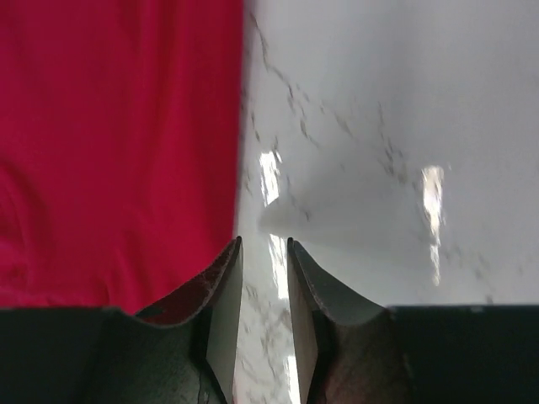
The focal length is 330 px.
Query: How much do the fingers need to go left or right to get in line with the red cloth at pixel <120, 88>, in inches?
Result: Left by 2.7 inches
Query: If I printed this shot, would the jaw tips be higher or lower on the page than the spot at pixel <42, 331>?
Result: Higher
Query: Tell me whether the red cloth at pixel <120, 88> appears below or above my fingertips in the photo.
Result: Above
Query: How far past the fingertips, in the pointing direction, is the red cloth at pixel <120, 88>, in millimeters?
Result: 66 millimeters
